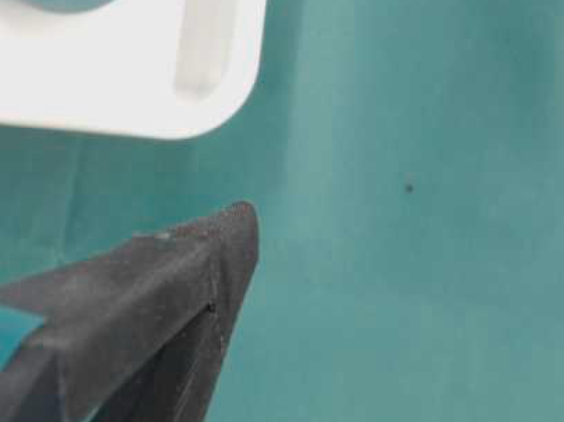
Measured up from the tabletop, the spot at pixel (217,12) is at 0 inches.
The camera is 15 inches above the tabletop.
